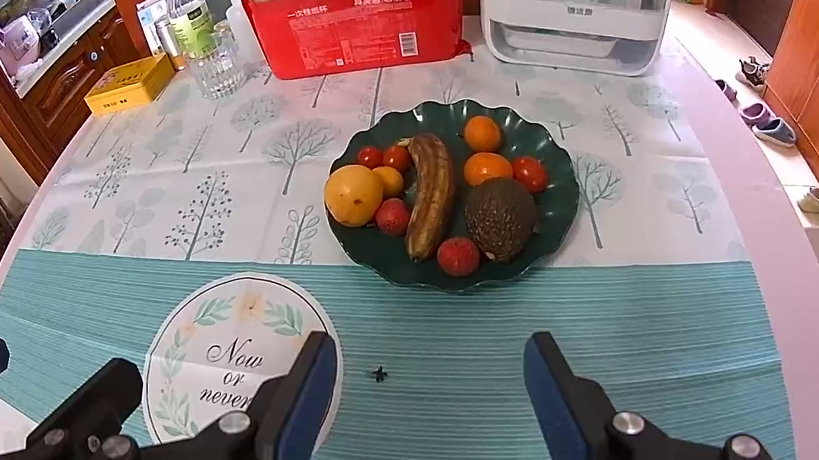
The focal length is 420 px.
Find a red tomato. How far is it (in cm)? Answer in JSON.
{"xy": [530, 171], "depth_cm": 39.0}
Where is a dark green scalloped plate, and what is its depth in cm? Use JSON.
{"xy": [372, 249], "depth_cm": 36.7}
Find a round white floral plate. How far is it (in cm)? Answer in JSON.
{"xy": [238, 333], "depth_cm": 34.5}
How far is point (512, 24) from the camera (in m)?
0.494
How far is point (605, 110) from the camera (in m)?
0.489
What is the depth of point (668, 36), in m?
0.614
